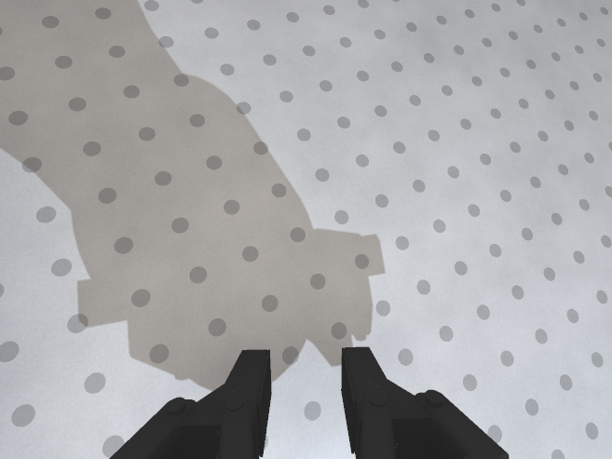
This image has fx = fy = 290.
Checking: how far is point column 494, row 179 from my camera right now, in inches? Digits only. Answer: 5.6
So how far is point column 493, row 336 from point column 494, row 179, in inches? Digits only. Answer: 3.0
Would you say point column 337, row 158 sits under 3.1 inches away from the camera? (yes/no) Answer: No
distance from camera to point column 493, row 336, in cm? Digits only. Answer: 12.6
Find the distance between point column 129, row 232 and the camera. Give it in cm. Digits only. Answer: 11.2
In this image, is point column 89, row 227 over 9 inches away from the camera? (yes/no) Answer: No
